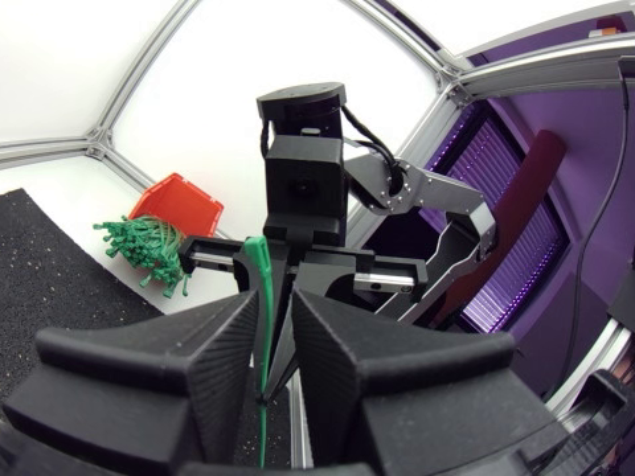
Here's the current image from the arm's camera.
pixel (310, 23) z-depth: 63.4cm
camera depth of pixel (299, 197): 17.6cm
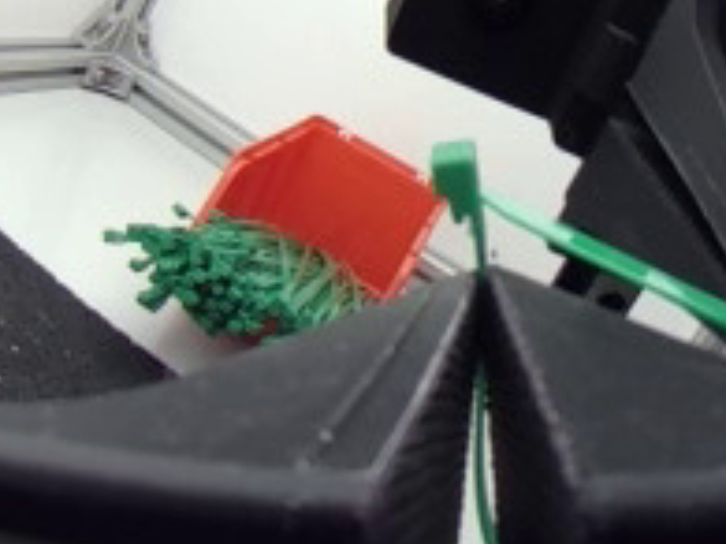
pixel (173, 154) z-depth: 84.3cm
camera depth of pixel (243, 20): 86.8cm
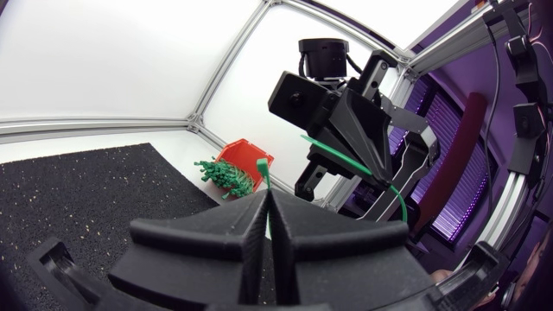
pixel (336, 63) z-depth: 21.8cm
camera depth of pixel (351, 95): 14.2cm
